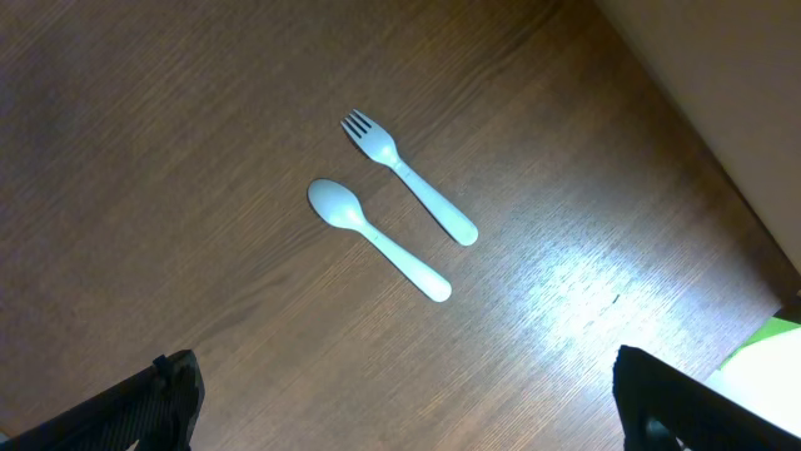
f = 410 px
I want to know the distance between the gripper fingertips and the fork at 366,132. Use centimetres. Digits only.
28.4
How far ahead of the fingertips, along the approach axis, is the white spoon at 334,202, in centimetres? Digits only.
25.6
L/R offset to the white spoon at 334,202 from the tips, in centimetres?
left: 5.6
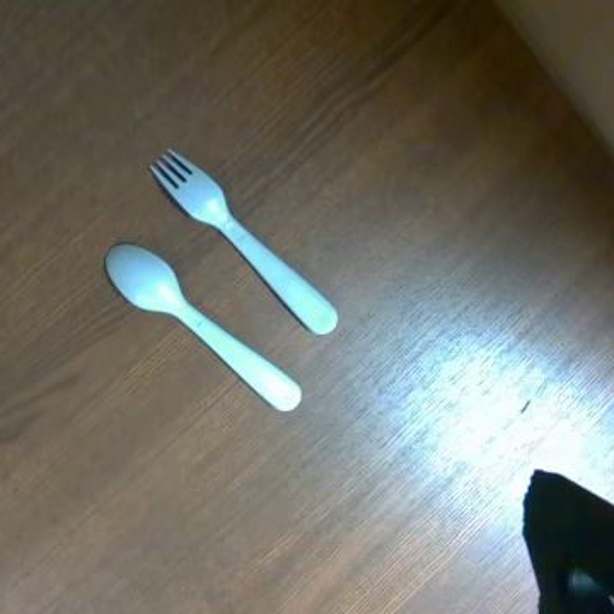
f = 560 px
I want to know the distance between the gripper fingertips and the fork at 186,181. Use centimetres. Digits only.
28.3
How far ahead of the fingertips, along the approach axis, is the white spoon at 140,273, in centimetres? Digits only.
25.7
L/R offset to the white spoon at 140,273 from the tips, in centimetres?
left: 5.8
